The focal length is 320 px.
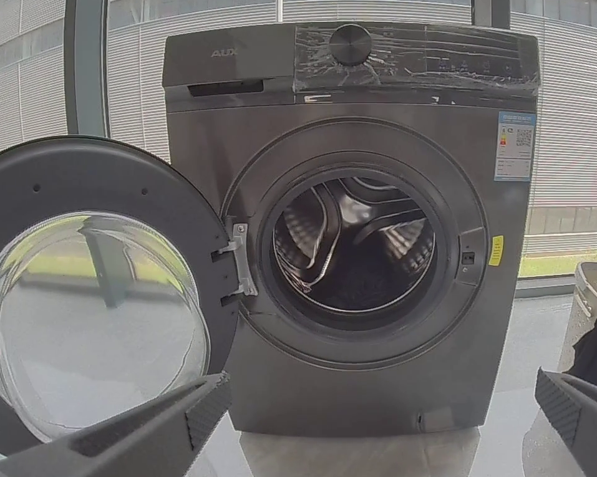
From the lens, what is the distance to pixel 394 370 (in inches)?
23.34

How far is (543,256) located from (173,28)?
5.725 feet

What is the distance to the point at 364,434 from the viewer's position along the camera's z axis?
2.213 feet

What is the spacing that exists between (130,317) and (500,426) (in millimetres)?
805

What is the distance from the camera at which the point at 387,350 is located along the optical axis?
58.2 cm

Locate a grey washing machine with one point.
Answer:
(367,237)

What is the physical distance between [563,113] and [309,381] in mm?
1230

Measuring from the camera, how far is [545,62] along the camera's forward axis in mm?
826

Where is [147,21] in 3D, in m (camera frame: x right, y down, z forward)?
(-0.622, -0.805, 1.071)

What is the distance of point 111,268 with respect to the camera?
36.8cm

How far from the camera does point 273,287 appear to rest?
0.574 m

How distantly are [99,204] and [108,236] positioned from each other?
40mm

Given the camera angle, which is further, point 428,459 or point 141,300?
point 428,459

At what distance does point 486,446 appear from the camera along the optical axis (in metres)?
0.588

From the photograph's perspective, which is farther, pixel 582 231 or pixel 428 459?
pixel 582 231

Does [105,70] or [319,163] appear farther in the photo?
[105,70]

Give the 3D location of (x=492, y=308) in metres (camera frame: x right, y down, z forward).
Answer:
(0.345, 0.135, 0.514)

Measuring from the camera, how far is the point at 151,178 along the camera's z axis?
1.337 ft
